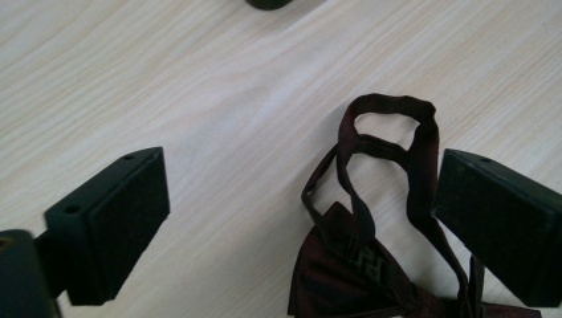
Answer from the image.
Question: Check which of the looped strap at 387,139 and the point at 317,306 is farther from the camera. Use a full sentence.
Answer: Checking the looped strap at 387,139 against the point at 317,306, the farther from the camera turns out to be the looped strap at 387,139.

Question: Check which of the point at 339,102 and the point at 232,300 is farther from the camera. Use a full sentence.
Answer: Checking the point at 339,102 against the point at 232,300, the farther from the camera turns out to be the point at 339,102.

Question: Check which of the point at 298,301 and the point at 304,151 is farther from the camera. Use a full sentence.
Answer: Checking the point at 298,301 against the point at 304,151, the farther from the camera turns out to be the point at 304,151.

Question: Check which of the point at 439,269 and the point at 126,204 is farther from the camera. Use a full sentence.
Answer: Checking the point at 439,269 against the point at 126,204, the farther from the camera turns out to be the point at 439,269.

